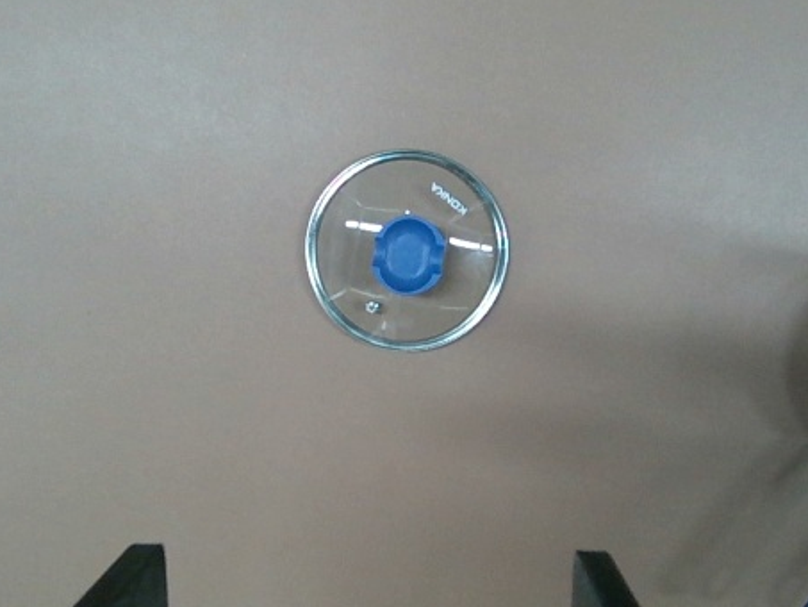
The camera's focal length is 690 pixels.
open gripper how much for the blue knob?
A. 0.125 m
B. 0.081 m
C. 0.191 m
D. 0.053 m
Answer:
D
distance from camera to the blue knob?
A. 1.482 m
B. 0.538 m
C. 0.893 m
D. 2.460 m
Answer:
B
